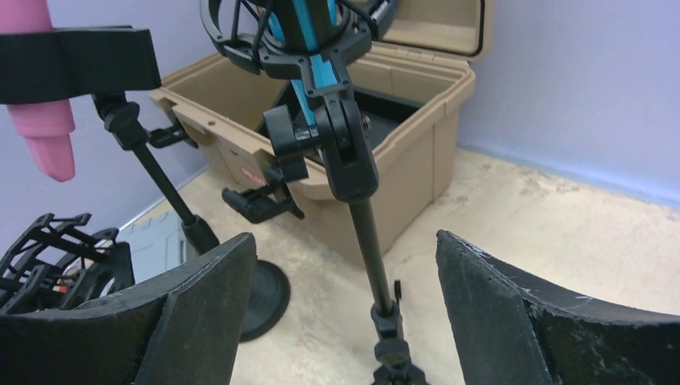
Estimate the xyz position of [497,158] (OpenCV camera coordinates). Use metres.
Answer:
(0.235, -0.061, 0.541)

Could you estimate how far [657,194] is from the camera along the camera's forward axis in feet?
1.436

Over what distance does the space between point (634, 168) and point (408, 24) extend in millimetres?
350

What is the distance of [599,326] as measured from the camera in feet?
0.172

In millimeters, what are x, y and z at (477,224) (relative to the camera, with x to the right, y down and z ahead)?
(172, 36, 456)

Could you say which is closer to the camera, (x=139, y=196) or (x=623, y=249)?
(x=623, y=249)

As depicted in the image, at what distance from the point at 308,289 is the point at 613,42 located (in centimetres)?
44.6

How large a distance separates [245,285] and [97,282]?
184 mm

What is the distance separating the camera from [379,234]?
1.340 feet

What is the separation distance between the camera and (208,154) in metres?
0.596

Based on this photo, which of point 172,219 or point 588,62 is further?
point 172,219

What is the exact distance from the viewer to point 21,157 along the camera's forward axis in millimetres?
504

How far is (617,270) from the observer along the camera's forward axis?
0.377 metres

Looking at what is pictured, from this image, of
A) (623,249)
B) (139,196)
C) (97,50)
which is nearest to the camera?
(97,50)

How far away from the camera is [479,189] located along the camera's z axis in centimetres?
50.2

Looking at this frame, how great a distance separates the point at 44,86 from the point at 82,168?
1.429ft

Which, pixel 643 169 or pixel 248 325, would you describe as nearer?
pixel 248 325

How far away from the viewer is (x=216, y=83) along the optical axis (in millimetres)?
614

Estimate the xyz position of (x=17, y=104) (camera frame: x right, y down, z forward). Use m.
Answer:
(-0.202, -0.057, 0.211)

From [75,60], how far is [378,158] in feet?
0.766

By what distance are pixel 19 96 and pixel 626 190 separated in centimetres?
61.6

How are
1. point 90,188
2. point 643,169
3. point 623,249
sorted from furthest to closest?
point 90,188
point 643,169
point 623,249

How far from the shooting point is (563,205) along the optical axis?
0.454 m
